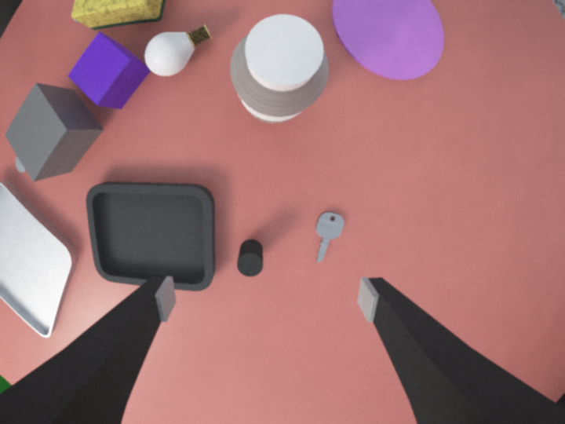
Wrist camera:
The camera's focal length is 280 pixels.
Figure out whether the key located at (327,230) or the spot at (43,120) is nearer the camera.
spot at (43,120)
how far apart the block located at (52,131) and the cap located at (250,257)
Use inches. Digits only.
6.4
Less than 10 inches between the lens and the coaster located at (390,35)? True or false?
True
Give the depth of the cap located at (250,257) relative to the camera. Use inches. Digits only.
7.5
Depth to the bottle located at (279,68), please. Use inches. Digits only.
3.8
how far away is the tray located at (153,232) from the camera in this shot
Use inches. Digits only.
8.2
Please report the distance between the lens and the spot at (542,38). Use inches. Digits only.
7.2
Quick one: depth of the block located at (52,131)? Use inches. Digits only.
5.4
